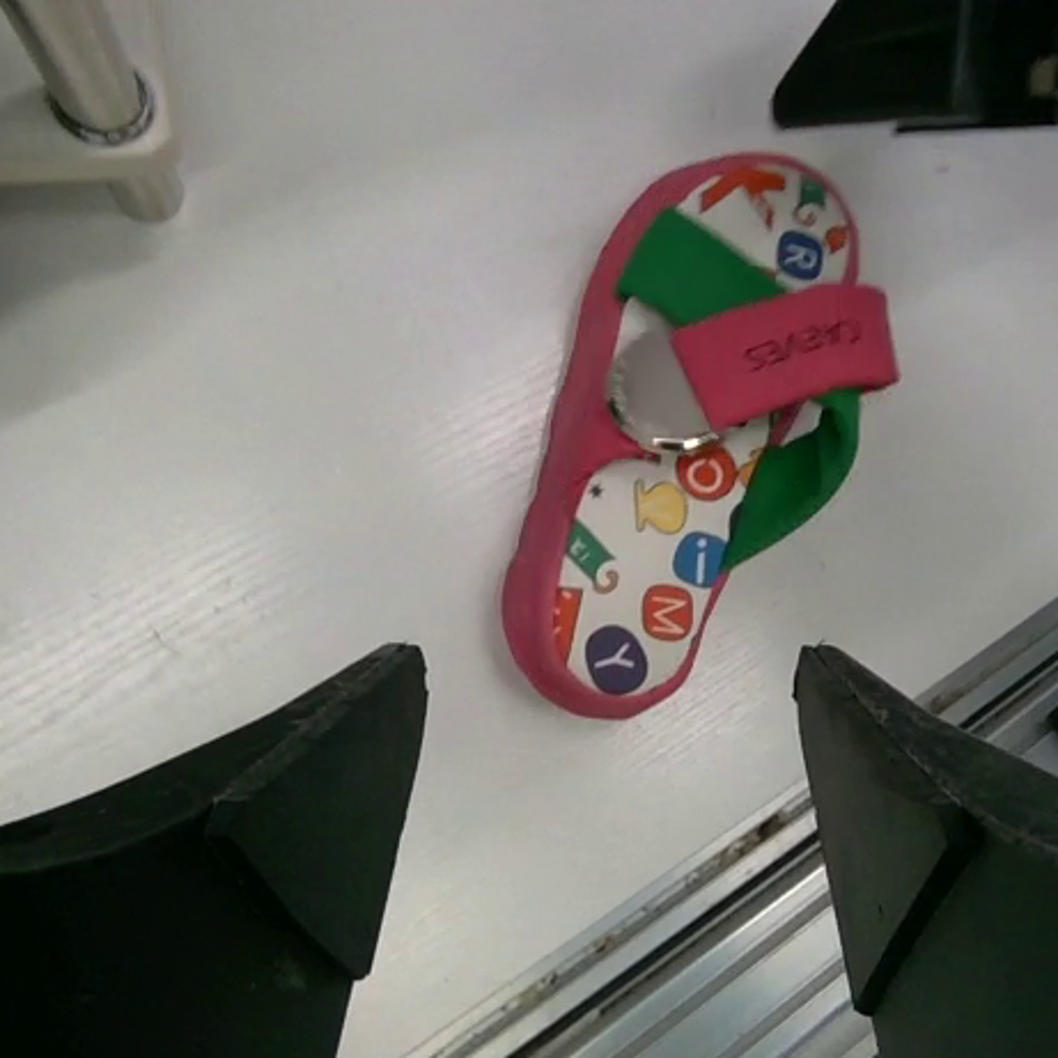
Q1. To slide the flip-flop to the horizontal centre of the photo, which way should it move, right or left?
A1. left

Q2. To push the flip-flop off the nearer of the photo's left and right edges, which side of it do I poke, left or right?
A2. left

